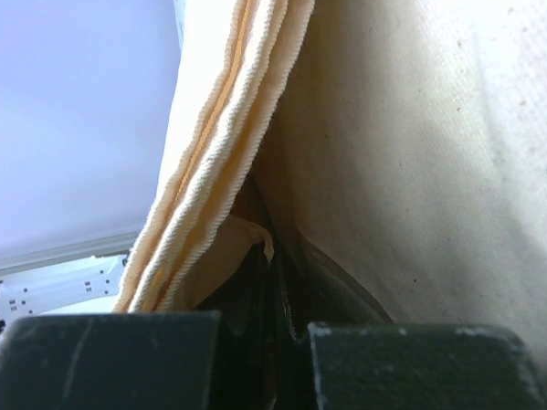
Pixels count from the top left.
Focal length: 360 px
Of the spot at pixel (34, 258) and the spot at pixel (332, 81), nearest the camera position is the spot at pixel (332, 81).
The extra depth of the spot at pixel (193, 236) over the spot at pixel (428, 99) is 1.0 inches.
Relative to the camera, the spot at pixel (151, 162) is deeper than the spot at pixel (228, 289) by 29.8 inches.
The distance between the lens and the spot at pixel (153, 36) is 24.9 inches.
